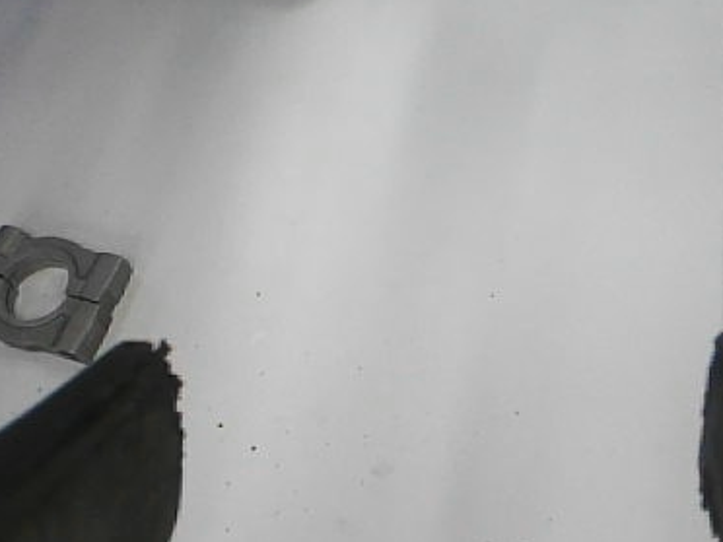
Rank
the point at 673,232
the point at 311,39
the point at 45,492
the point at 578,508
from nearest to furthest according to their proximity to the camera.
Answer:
the point at 45,492, the point at 578,508, the point at 673,232, the point at 311,39

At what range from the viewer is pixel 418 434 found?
316mm

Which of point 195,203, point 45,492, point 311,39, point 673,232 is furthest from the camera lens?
point 311,39

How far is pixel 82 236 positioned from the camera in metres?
0.367

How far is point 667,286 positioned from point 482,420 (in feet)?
0.263

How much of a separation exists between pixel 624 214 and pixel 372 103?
109 millimetres

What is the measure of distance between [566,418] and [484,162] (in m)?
0.103

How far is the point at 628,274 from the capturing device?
0.330m

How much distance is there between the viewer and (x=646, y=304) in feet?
1.066

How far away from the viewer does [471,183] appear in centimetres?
35.6

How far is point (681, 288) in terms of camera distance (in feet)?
1.068

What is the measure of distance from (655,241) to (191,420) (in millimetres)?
172

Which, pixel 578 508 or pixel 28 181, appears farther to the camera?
pixel 28 181

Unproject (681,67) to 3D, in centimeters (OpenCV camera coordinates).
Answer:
(12.7, -8.1, 36.8)

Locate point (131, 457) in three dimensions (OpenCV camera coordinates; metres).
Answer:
(-0.023, 0.019, 0.100)

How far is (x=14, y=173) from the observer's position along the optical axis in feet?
1.260

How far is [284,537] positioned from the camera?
30.7 cm

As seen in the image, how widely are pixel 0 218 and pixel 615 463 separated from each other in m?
0.242

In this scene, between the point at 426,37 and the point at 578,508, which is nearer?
the point at 578,508

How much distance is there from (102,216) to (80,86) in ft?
0.218

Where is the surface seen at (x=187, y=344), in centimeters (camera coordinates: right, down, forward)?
(-6.0, 2.5, 34.1)

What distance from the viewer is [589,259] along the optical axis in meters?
0.335

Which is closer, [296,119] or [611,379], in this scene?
[611,379]
